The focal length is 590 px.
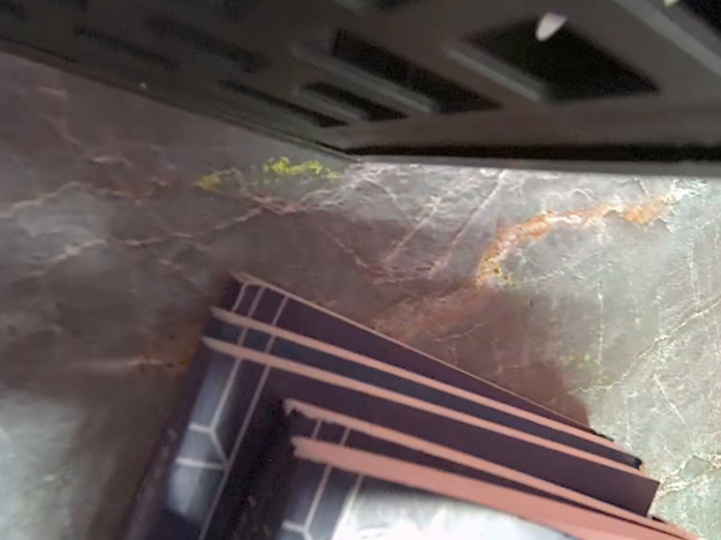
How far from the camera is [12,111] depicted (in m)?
0.11

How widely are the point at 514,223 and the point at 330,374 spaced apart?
75 mm

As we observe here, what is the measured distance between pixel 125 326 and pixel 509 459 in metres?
0.08

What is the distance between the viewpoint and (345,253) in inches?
5.63

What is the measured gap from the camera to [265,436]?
0.10m

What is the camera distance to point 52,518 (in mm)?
124

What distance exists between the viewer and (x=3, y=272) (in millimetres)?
114

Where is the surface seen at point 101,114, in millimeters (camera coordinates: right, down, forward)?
(-48, -28, 117)

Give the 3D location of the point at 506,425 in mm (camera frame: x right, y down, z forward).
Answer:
(34, 34, 136)

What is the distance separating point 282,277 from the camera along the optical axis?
0.14 metres

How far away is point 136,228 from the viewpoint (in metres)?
0.12

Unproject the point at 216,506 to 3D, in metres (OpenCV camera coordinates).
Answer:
(-0.024, 0.037, 0.104)

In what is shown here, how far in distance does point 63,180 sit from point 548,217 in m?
0.12

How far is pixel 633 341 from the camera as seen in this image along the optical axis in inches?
7.63

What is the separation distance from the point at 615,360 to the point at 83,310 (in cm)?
15.6

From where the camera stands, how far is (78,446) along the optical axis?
0.12 meters
